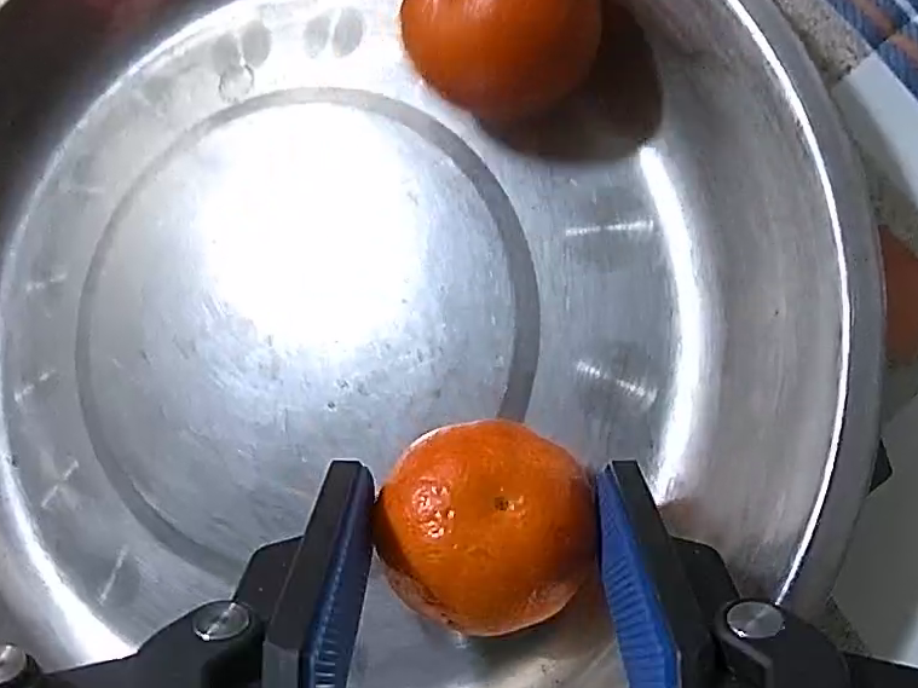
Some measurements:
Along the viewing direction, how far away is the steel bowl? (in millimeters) 167 mm
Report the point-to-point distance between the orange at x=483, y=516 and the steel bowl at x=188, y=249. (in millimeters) 101 mm
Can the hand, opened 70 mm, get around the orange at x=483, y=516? Yep
